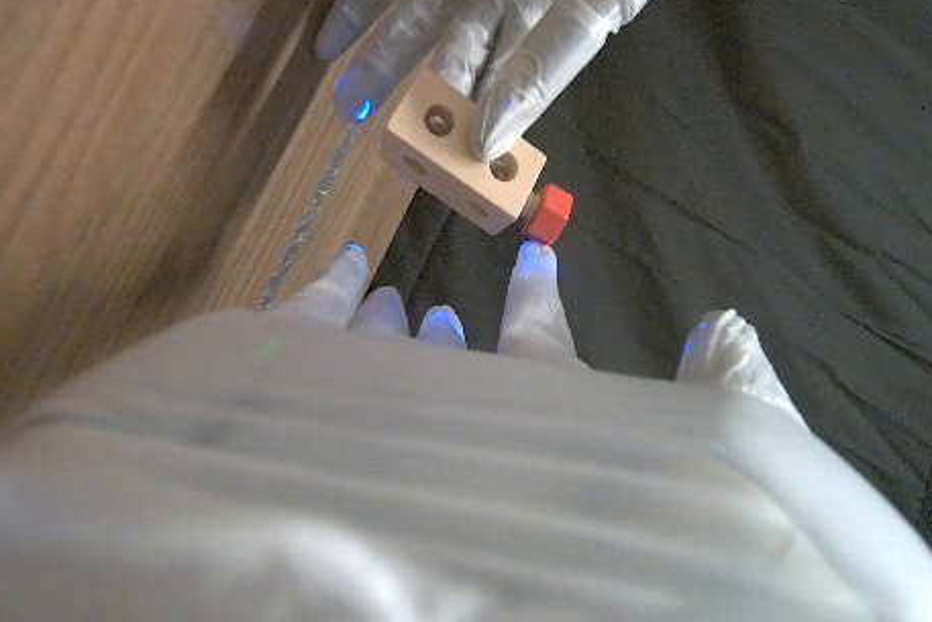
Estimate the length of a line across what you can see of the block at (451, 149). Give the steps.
Actual size: about 6.2 cm
Endpoints: (392, 105), (524, 204)
Apparent size = sqrt((524 - 392)^2 + (204 - 105)^2) = 165 px
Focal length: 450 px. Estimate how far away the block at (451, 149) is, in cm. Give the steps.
Depth = focal length * actual size / apparent size = 450 * 6.2 / 165 = 16.9 cm
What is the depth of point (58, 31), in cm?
12.8
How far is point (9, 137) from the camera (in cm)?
12.8
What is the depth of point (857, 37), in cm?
66.9
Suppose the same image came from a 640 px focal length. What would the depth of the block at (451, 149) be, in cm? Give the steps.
Depth = focal length * actual size / apparent size = 640 * 6.2 / 165 = 24.0 cm
